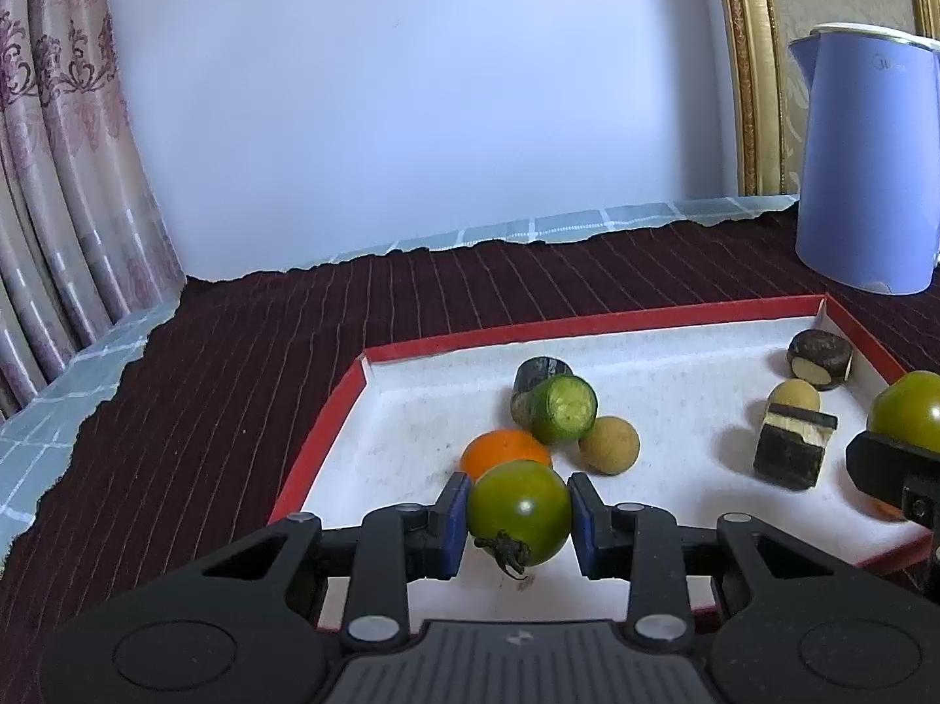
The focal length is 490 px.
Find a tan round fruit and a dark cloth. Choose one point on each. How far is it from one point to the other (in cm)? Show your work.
Tan round fruit: at (610, 446), depth ≈ 22.5 cm
Dark cloth: at (229, 357), depth ≈ 42.2 cm
Offset across the image ≈ 33.0 cm
Depth offset = 42.2 − 22.5 = 19.7 cm
Total distance = √(offset across the image² + depth offset²) = √(33.0² + 19.7²) = 38.4 cm
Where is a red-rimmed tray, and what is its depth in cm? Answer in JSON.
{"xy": [589, 325], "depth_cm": 30.0}
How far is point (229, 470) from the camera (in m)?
0.281
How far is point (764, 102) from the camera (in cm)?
57.7
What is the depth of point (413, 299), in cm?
45.2
